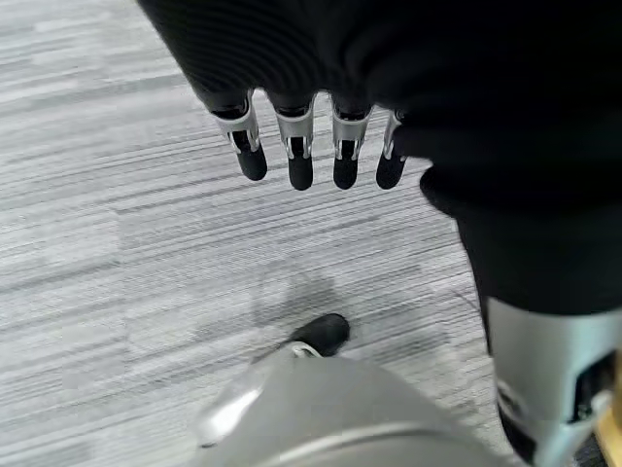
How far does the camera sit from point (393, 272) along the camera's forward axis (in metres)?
0.569

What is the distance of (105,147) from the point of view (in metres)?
0.611

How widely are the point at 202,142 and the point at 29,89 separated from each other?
401mm

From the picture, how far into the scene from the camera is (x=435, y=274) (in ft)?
1.879

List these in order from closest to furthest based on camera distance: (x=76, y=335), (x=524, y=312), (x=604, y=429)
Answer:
1. (x=524, y=312)
2. (x=604, y=429)
3. (x=76, y=335)

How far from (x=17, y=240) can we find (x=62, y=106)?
30.0cm

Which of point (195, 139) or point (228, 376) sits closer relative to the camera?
point (228, 376)

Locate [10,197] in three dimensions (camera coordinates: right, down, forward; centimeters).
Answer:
(-57.5, -10.1, 56.6)

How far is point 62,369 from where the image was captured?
490mm

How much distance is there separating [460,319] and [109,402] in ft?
1.976

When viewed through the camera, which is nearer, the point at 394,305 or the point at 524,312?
the point at 524,312

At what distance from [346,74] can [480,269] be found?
54 millimetres

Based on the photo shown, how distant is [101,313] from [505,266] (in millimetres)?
616

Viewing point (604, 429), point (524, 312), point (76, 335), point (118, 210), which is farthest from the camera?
point (118, 210)

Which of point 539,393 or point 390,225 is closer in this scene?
point 539,393

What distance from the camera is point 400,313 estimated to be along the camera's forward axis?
548 mm

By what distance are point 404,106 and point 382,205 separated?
0.565 metres

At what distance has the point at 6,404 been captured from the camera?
472 millimetres

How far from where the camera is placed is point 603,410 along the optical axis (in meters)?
0.083

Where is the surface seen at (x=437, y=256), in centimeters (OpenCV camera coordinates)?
(23.1, 0.9, 58.4)

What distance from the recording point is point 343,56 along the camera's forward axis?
6.2cm

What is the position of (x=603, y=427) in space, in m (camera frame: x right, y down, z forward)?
(0.399, 0.245, 0.419)

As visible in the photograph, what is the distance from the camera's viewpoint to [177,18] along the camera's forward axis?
0.218 feet
